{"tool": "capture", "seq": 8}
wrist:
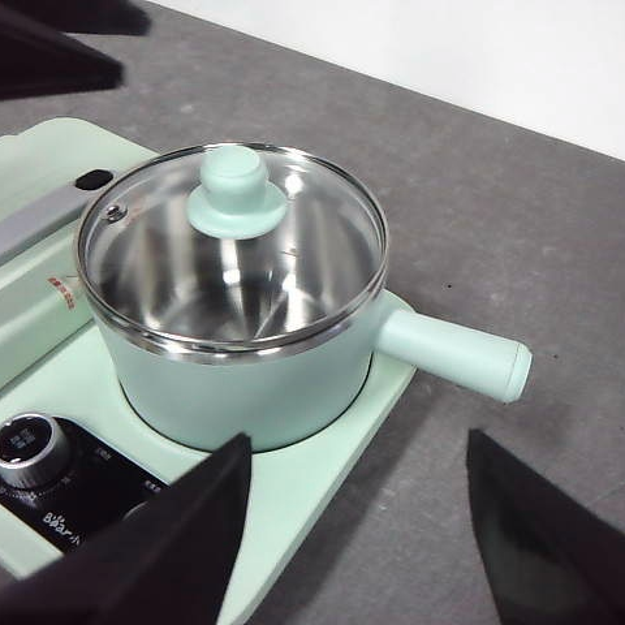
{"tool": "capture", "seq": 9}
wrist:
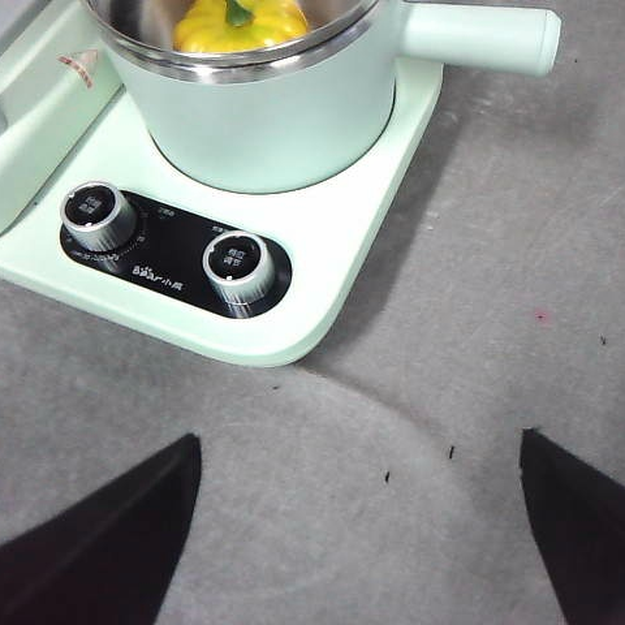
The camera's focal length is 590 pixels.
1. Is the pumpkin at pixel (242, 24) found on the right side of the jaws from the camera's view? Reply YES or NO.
NO
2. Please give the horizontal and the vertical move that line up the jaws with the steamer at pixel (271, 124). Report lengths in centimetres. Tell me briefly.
Roughly 4.3cm to the left and 5.3cm up.
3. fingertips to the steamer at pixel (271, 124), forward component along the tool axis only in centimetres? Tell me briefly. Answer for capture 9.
19.8cm in the pointing direction.
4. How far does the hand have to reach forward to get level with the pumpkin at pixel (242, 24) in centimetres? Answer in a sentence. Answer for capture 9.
The pumpkin at pixel (242, 24) is 25.0cm ahead.
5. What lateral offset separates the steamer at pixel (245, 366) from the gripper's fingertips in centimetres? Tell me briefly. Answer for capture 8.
5.1cm to the left, more or less.
